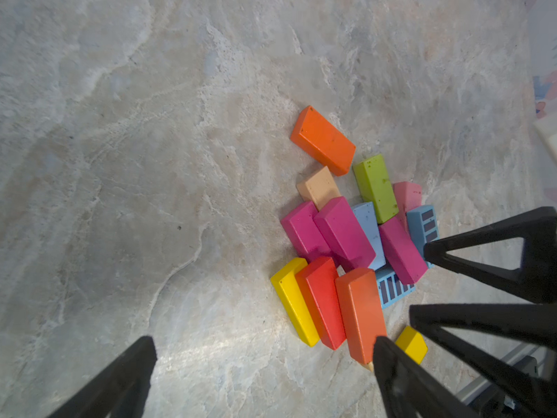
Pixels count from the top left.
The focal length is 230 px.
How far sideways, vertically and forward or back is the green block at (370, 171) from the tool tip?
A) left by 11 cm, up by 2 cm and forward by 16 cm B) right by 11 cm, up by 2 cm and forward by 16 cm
B
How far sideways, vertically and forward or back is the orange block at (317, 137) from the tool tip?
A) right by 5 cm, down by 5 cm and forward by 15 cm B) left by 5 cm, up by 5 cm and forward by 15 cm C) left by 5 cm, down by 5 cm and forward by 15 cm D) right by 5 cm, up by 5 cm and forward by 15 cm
D
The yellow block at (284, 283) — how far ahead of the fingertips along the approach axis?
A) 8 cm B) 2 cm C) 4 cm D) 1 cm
A
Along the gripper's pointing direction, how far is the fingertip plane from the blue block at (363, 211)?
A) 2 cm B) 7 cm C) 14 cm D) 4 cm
C
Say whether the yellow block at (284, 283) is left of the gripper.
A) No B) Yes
A
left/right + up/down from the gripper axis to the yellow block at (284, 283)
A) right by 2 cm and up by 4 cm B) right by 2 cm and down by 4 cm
B
